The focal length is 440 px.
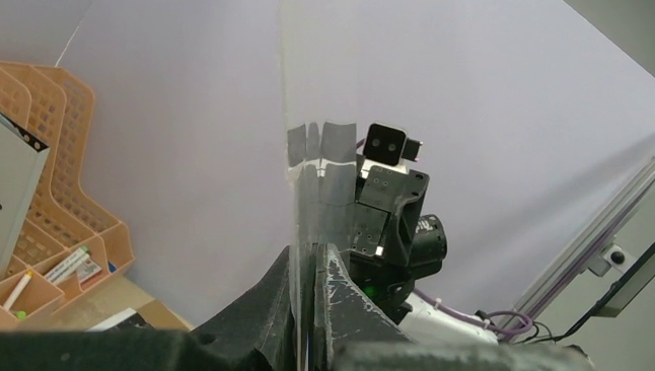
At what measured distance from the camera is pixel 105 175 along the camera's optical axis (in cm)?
88.7

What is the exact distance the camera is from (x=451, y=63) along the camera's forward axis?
2.566 feet

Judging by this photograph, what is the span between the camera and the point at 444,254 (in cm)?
50.7

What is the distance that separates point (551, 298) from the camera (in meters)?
0.84

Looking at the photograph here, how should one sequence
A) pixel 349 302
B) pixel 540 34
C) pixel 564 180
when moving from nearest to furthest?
pixel 349 302 < pixel 540 34 < pixel 564 180

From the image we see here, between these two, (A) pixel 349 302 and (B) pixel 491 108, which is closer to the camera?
(A) pixel 349 302

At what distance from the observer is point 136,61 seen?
0.83 meters

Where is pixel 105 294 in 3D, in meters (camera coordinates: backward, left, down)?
(-0.816, 0.412, 0.203)

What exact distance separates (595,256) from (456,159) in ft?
1.08

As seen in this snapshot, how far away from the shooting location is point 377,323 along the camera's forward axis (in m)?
0.08

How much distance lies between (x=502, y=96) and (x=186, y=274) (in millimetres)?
722

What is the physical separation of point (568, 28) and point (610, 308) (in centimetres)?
49.1

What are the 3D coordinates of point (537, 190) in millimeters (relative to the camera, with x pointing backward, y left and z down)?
(-827, -404, 9)

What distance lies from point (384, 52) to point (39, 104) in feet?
1.99

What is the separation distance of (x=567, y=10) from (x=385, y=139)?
0.52 meters

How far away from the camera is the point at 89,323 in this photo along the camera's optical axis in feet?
2.42

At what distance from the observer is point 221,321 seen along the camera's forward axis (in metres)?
0.08

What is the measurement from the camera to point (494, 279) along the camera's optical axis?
873mm

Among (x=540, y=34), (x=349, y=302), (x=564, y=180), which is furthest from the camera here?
(x=564, y=180)

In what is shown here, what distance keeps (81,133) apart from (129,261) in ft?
0.88

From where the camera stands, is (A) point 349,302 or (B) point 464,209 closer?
(A) point 349,302

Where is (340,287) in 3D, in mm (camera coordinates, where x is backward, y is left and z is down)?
(-100, -3, 23)
